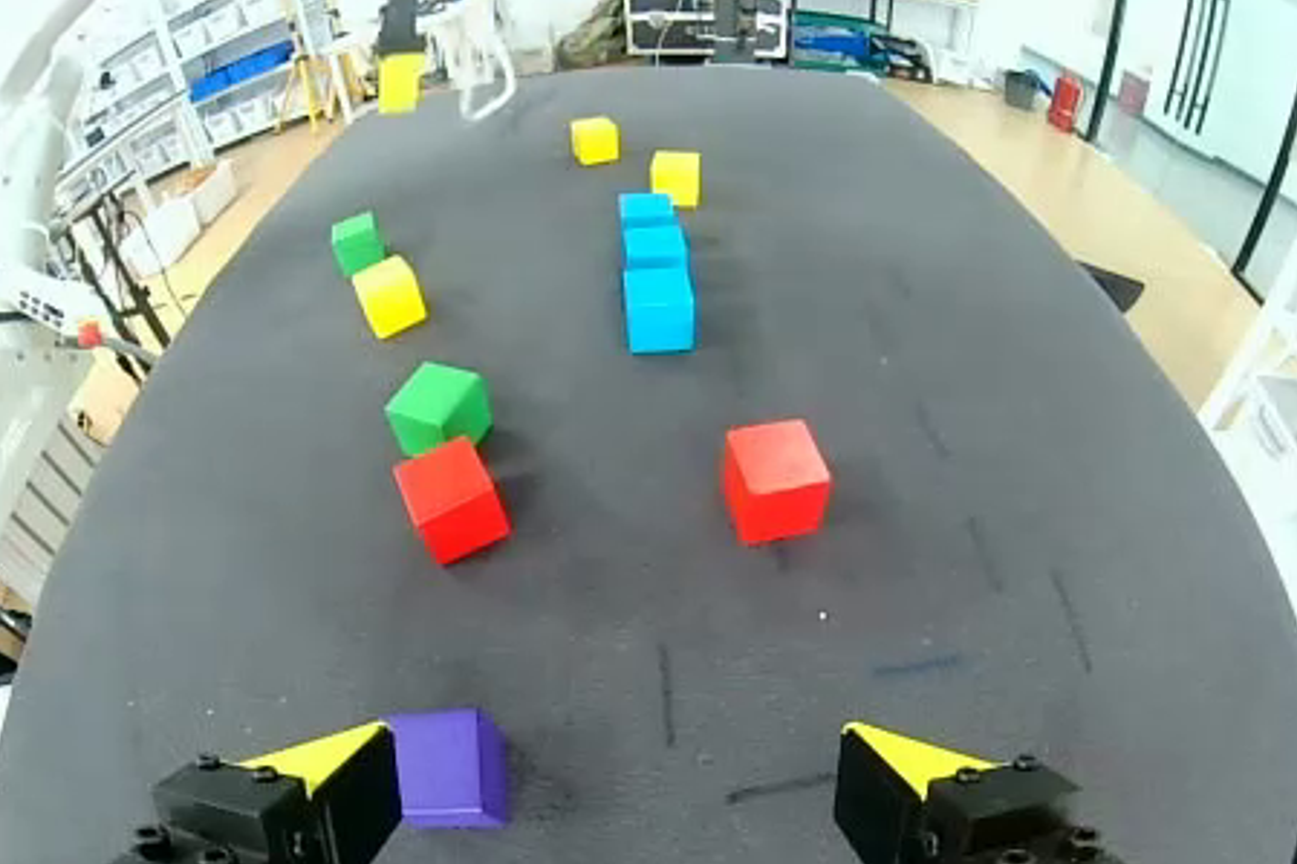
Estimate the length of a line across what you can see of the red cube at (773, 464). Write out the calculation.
Actual size ≈ 4.0 cm
Endpoints: (766, 425), (788, 536)
Apparent size = √((788 - 766)² + (536 - 425)²) = 113 px
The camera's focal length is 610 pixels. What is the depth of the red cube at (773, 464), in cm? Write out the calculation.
Depth = focal length · actual size / apparent size = 610 · 4.0 / 113 = 21.6 cm
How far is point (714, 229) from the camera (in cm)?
35.3
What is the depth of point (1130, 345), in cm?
29.2
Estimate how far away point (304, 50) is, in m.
2.678
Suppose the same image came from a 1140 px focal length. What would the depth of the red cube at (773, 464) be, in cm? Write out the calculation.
Depth = focal length · actual size / apparent size = 1140 · 4.0 / 113 = 40.4 cm
